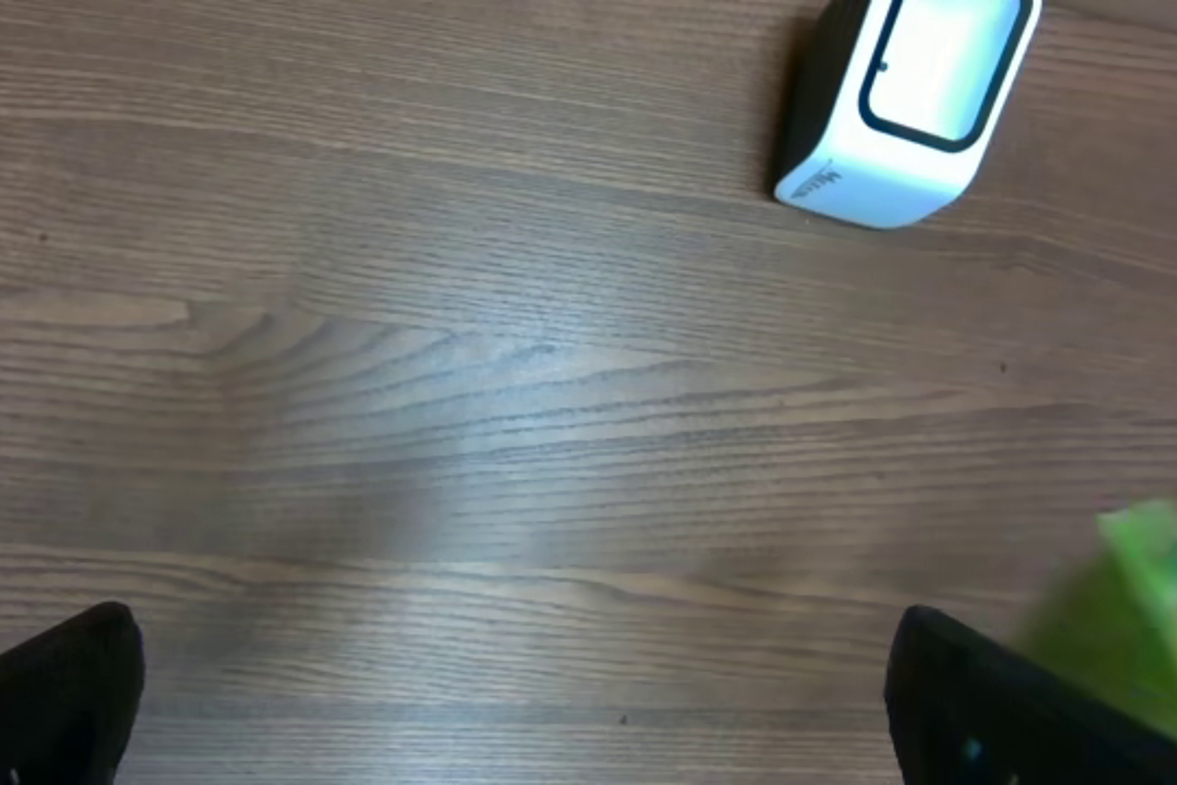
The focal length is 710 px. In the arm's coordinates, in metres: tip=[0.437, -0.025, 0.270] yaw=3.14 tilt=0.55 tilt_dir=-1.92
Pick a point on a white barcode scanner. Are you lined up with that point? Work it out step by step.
White barcode scanner: at (909, 66)
Where the gripper would land: (393, 491)
Offset right in the image ≈ 0.242 m
Offset up in the image ≈ 0.210 m
Image right, in the arm's axes = (cos(yaw), sin(yaw)) = (cos(3.14), sin(3.14)) = (-1.000, 0.002)
Image up, in the arm's axes = (-sin(yaw), cos(yaw)) = (-0.002, -1.000)
Move = offset right × image right + offset up × image up = 0.242 × (-1.000, 0.002) + 0.210 × (-0.002, -1.000) = (-0.242, -0.210) m
New position = tip + move = (0.437, -0.025) + (-0.242, -0.210) = (0.195, -0.235) m
Distance to move = √((-0.242)² + (-0.210)²) = 0.320 m
Lined up (within 0.02 m)? 0.320 ≥ 0.02, so no
